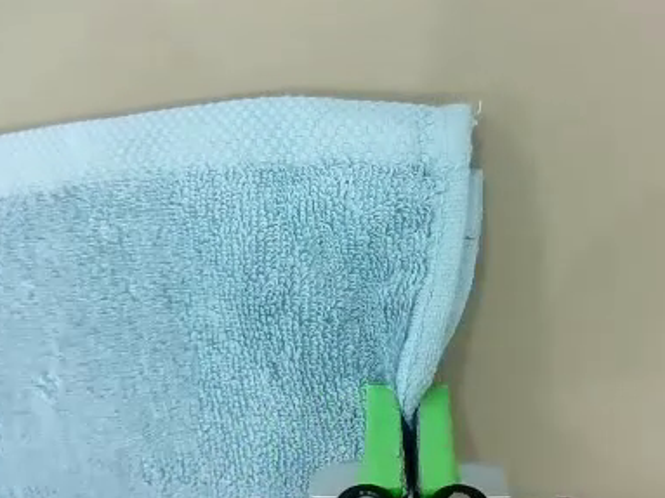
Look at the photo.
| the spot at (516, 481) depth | 16.6 cm |
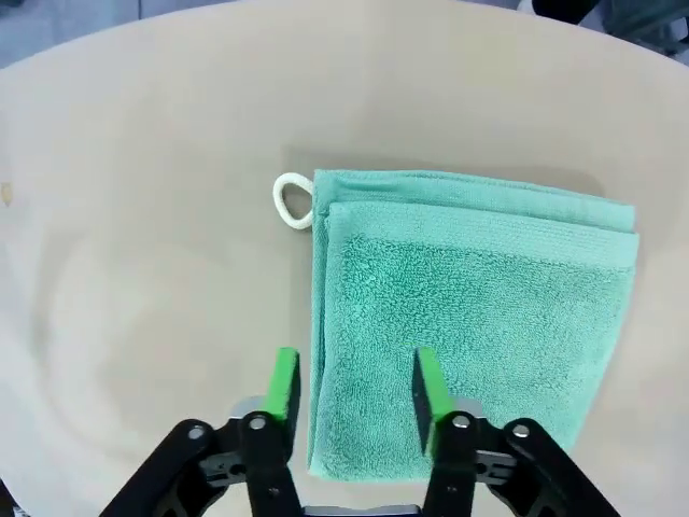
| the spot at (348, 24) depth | 16.9 cm |
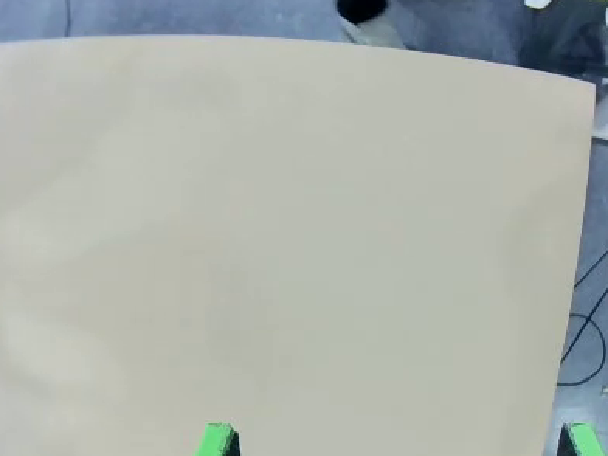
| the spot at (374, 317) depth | 57.3 cm |
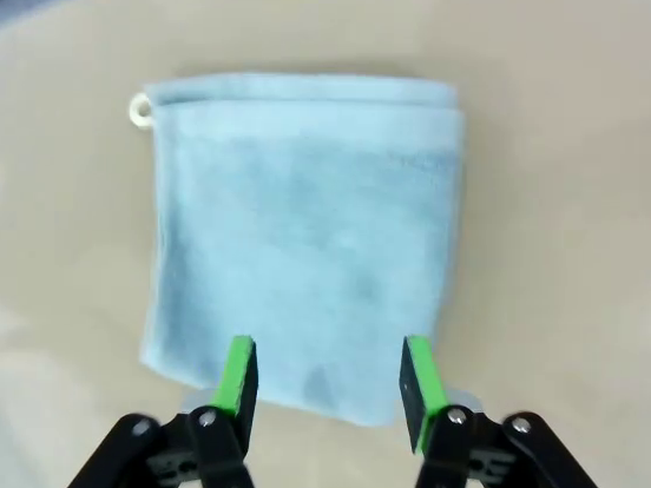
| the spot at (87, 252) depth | 27.4 cm |
